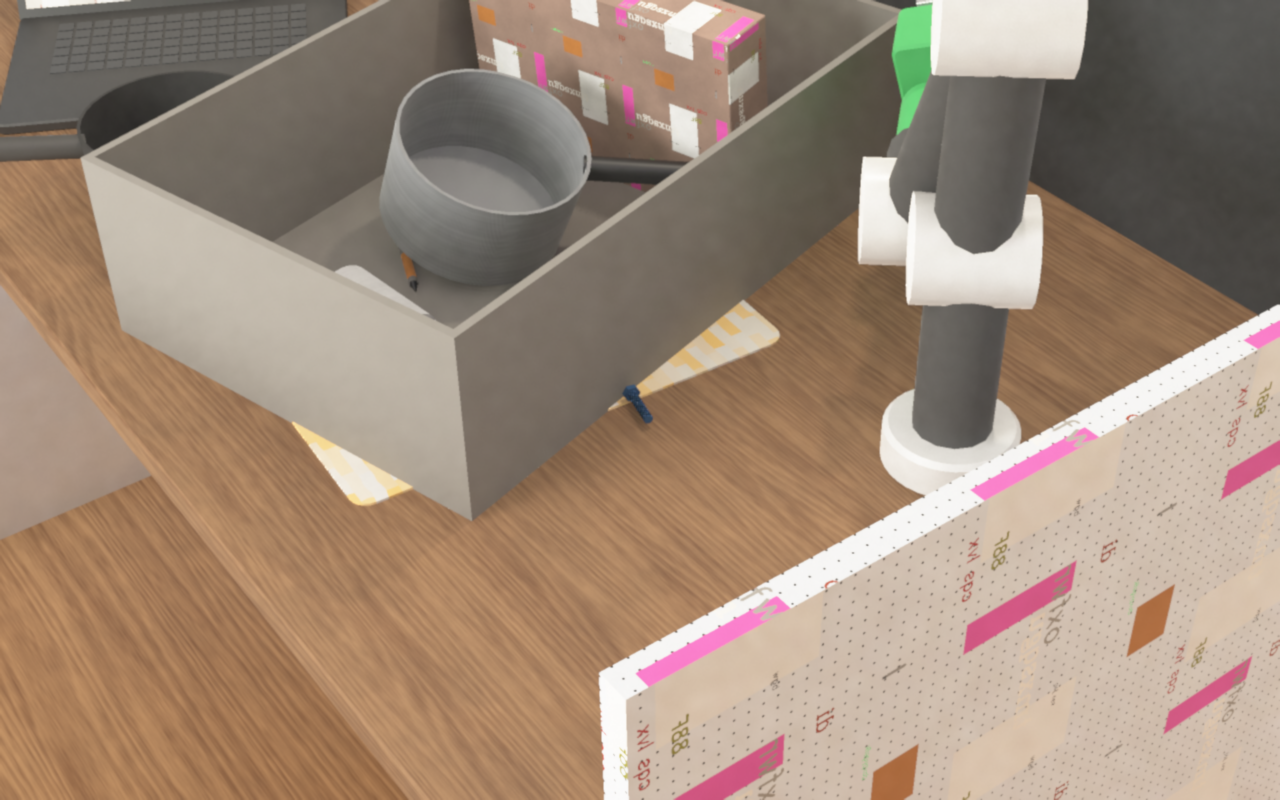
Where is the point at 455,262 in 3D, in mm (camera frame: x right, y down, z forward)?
(-157, -117, 1557)

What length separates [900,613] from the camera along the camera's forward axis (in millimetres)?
908

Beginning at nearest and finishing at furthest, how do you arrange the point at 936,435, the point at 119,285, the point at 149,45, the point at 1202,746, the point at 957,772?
the point at 957,772
the point at 1202,746
the point at 936,435
the point at 119,285
the point at 149,45

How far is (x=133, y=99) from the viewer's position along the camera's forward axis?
170.5cm

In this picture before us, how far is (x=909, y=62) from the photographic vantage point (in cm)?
144.0

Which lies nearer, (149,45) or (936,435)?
(936,435)

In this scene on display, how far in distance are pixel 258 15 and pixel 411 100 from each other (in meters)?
0.491

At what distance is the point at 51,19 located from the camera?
198.3 centimetres

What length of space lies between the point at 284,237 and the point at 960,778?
876 mm

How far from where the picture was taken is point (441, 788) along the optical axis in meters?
1.167

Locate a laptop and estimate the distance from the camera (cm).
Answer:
(139, 44), 193.3 cm

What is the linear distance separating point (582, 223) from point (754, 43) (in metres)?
0.233

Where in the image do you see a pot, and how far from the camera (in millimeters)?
[491, 167], 1665 millimeters

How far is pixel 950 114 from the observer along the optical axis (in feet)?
3.897

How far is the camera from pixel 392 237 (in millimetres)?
1584

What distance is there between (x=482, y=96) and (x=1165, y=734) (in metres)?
0.811

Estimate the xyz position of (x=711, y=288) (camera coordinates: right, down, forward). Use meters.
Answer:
(0.059, -0.093, 1.521)

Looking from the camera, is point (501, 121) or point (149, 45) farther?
point (149, 45)

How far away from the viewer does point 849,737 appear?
94.1 cm
